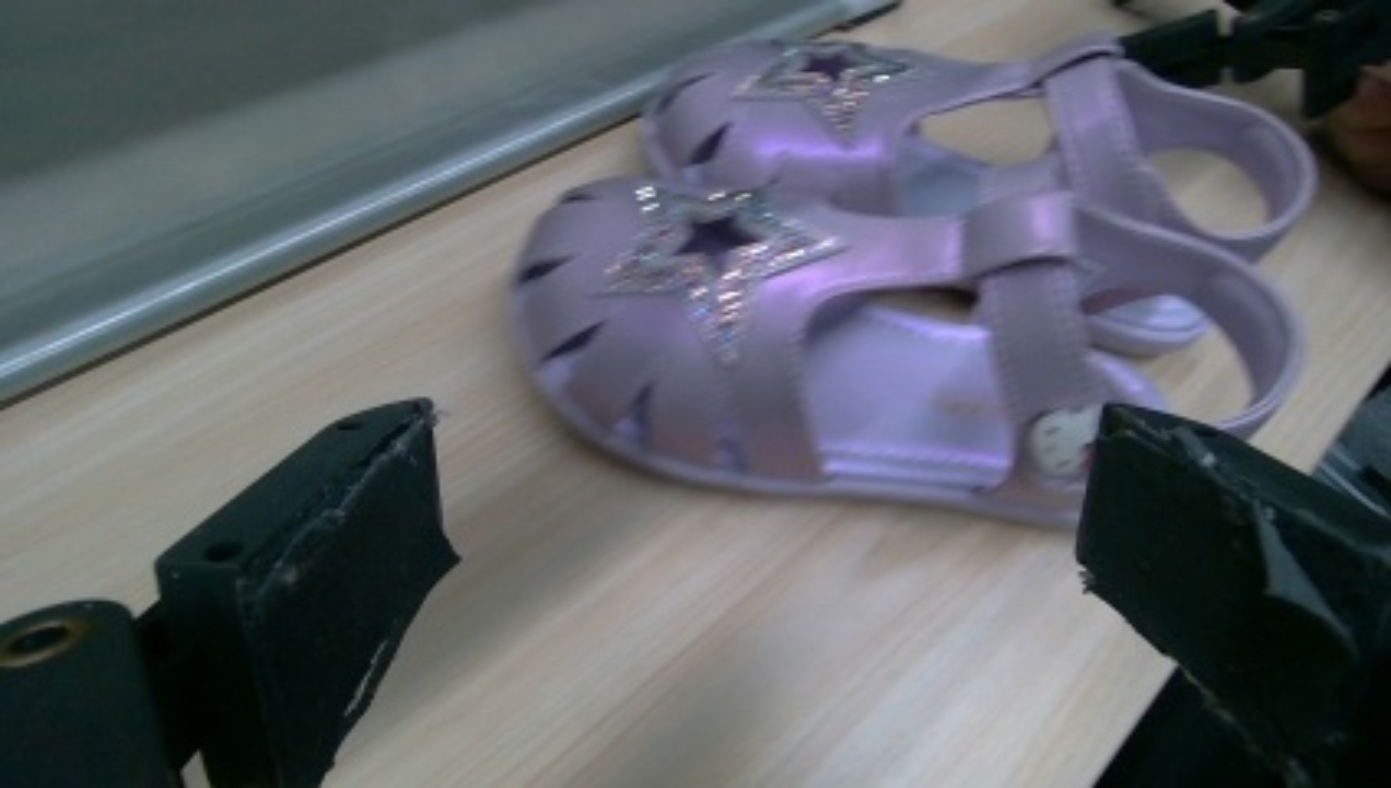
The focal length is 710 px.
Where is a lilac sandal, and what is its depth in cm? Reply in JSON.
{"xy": [723, 359], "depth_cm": 14.8}
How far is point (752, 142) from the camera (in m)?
0.184
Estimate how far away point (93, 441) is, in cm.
16.0
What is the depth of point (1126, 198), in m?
0.167
